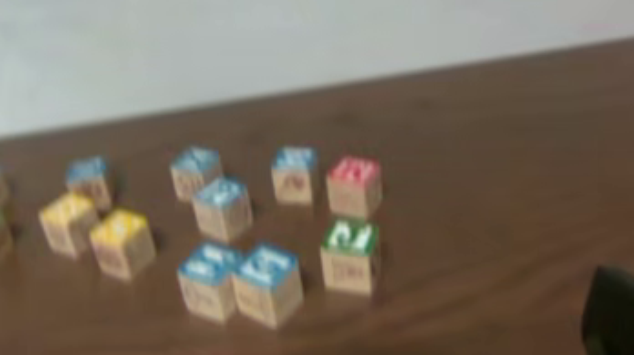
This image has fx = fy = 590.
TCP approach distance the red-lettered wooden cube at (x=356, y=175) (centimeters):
29.0
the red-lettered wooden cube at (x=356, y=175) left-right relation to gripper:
right
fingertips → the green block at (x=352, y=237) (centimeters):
27.1
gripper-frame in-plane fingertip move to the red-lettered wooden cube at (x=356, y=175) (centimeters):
right by 5.8; down by 14.1
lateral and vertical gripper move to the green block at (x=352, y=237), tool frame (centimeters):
right by 4.8; down by 14.5
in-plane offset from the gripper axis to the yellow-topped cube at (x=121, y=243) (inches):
left by 3.9; down by 6.5
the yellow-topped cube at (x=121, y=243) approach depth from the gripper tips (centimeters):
24.6
